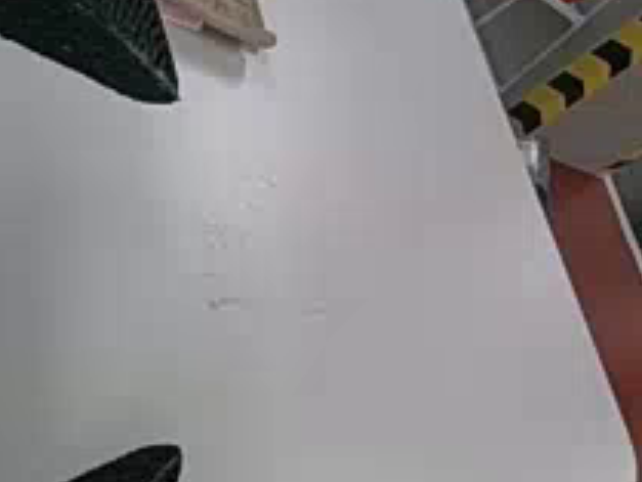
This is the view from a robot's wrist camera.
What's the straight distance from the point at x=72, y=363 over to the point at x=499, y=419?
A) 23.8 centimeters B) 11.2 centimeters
A)

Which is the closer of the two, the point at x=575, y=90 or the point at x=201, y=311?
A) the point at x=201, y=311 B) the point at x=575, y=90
A)

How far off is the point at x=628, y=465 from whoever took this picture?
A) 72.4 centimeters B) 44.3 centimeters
B)

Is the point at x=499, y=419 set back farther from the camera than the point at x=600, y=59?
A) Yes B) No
B)

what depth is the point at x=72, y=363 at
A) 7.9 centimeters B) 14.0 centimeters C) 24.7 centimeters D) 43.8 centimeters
C)

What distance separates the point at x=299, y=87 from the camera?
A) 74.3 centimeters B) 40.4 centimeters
B)

